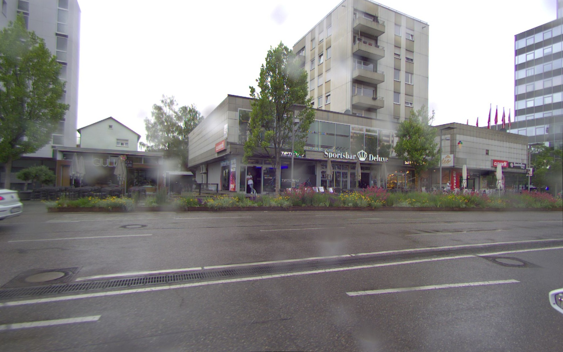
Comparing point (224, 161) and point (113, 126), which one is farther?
point (113, 126)

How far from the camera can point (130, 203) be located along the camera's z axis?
41.3 feet

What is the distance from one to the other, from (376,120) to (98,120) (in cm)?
4948

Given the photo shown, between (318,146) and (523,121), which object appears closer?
(318,146)

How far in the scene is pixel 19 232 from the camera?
24.6 feet

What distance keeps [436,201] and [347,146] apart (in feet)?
43.3

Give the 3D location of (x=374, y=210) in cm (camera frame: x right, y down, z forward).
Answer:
(467, 160, 1490)

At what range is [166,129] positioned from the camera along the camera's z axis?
211ft

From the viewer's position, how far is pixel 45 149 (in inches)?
1134

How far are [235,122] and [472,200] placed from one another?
17500 mm

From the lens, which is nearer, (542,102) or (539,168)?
(539,168)

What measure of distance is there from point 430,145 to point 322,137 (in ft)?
33.7

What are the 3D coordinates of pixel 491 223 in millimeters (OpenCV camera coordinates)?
(7765, 1647, 10783)

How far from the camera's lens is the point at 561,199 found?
1905 cm

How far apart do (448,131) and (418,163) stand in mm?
7009

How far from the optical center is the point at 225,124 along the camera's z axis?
23315 millimetres

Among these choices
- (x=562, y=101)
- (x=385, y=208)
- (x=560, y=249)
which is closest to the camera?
(x=560, y=249)

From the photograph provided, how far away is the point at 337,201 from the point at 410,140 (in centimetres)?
1543

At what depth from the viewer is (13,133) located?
1473cm

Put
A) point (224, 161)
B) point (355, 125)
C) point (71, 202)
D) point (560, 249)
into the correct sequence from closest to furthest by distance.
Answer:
point (560, 249), point (71, 202), point (224, 161), point (355, 125)

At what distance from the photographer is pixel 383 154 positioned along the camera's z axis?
33336 millimetres

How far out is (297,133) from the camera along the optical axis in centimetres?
2629

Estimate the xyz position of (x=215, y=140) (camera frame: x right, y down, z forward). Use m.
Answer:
(-6.21, -3.34, 26.40)
